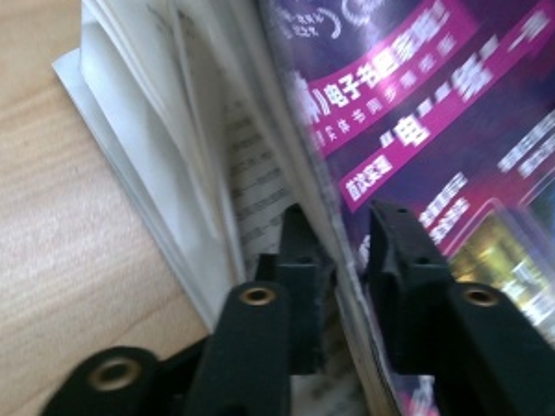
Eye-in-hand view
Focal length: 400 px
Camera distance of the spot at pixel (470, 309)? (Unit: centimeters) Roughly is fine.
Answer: about 6 cm
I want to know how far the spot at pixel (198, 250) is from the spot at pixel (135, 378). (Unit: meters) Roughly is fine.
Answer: about 0.07 m
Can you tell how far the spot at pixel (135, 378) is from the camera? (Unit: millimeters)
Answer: about 56 mm
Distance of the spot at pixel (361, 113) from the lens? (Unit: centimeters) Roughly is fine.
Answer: about 13 cm
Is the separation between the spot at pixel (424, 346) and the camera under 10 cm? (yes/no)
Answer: yes
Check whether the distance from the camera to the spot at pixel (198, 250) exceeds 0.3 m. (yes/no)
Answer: no
